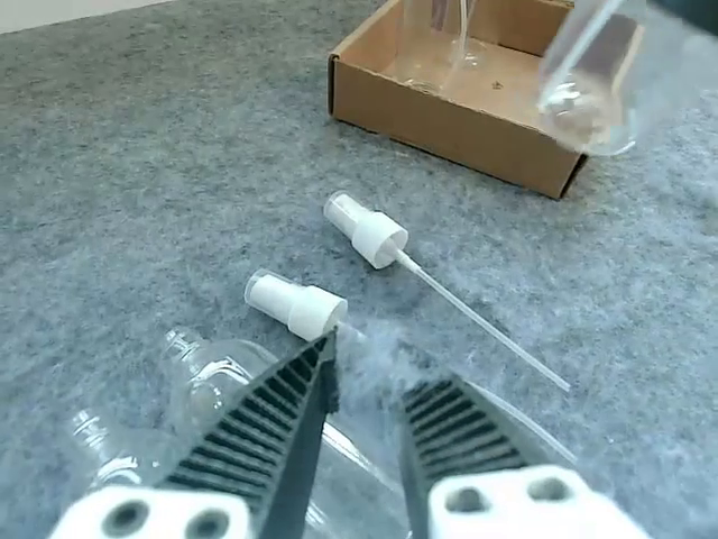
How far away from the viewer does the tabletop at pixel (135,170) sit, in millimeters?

280 millimeters

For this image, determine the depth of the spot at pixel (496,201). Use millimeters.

277 millimeters

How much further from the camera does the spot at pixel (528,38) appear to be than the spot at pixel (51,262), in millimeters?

135 millimeters

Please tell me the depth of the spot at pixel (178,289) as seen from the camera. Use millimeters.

231 millimeters

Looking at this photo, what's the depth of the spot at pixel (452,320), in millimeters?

227 millimeters

